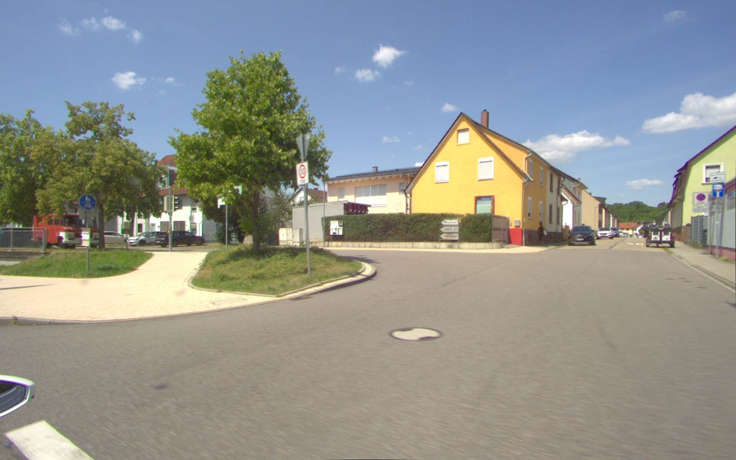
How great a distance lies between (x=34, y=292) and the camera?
10.6 metres

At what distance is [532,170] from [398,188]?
1195 cm

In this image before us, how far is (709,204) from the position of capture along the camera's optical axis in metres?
19.5

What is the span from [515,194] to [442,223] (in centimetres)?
610

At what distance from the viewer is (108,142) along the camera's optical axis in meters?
22.5

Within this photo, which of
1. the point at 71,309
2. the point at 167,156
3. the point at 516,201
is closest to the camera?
the point at 71,309

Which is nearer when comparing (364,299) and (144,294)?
(364,299)

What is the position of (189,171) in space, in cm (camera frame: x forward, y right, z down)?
(1342, -636, -226)

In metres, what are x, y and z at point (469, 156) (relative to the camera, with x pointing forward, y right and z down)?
(28.58, 7.69, -5.86)

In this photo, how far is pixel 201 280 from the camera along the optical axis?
11.8 m

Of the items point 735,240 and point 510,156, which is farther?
point 510,156

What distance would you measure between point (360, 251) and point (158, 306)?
16504 millimetres

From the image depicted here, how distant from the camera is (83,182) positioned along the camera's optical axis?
20723mm

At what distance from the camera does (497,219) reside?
24.9 metres

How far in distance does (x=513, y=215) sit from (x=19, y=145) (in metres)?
34.4

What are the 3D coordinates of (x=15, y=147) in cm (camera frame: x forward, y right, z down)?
(2542, -2388, -580)

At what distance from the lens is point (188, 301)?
8.99 metres

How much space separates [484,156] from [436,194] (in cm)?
465

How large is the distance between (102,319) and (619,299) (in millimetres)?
10518

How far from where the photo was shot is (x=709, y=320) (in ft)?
20.0

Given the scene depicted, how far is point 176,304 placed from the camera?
28.5 feet

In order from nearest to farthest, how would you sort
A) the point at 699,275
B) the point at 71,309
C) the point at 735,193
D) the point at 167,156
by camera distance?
the point at 71,309 < the point at 699,275 < the point at 735,193 < the point at 167,156

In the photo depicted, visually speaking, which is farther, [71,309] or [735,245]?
[735,245]
